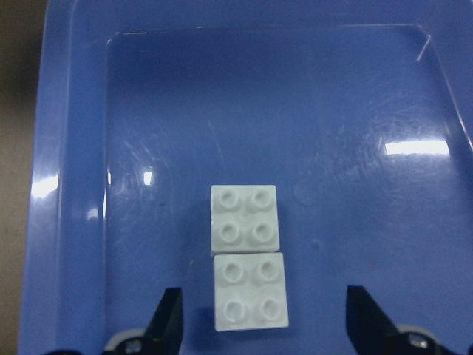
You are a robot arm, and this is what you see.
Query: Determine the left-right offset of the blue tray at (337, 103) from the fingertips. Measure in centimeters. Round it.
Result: 5 centimeters right, more or less.
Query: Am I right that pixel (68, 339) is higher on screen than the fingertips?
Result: No.
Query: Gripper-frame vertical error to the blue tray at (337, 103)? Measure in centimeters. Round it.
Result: Move the gripper 10 centimeters up.
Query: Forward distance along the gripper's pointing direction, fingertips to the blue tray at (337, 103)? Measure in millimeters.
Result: Around 61 millimeters forward.
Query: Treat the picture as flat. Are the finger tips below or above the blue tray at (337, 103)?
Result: In the picture, the finger tips are below the blue tray at (337, 103).
